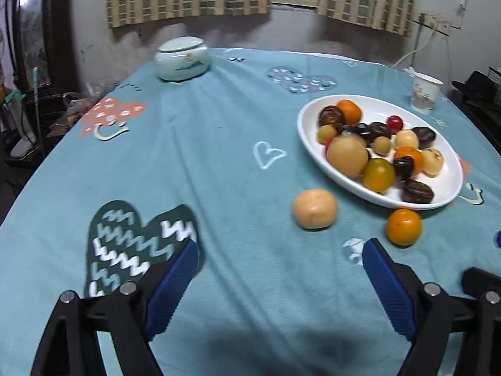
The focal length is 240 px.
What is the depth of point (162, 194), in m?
0.24
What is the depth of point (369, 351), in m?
0.14
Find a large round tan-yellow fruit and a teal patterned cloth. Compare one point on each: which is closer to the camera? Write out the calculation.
Large round tan-yellow fruit: at (314, 206), depth: about 22.2 cm
Teal patterned cloth: at (280, 336), depth: about 15.4 cm
Compare the depths: 15.4 < 22.2
Closer: teal patterned cloth
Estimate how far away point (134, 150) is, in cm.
29.4
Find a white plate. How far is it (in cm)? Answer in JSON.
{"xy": [445, 186], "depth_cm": 27.3}
